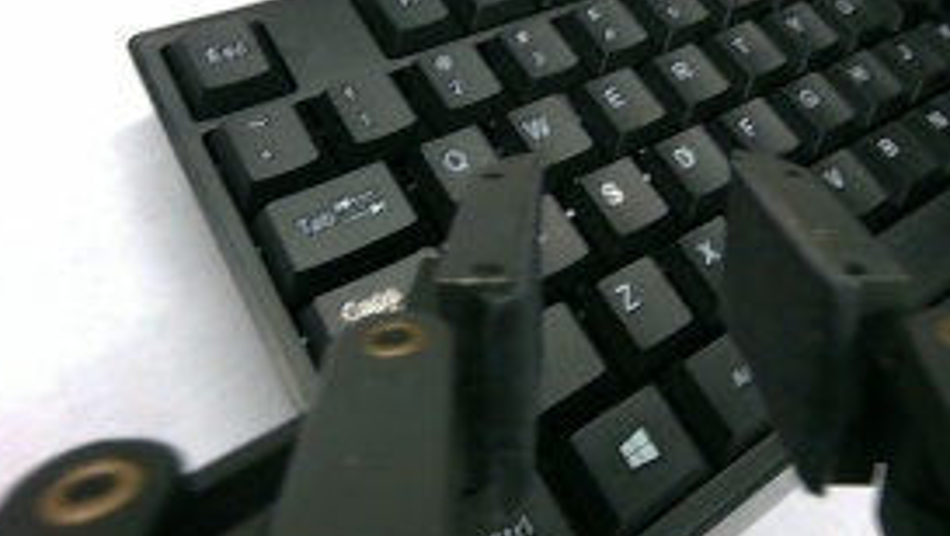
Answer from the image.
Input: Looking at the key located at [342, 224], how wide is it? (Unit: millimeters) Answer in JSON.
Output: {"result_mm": 17}
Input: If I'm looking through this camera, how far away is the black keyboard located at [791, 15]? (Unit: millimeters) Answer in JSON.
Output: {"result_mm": 185}
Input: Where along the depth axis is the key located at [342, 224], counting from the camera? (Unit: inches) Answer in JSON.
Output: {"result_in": 5.0}
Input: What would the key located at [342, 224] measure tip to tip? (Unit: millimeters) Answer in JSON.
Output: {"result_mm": 24}
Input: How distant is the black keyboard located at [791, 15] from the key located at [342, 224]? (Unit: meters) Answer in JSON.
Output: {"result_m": 0.118}
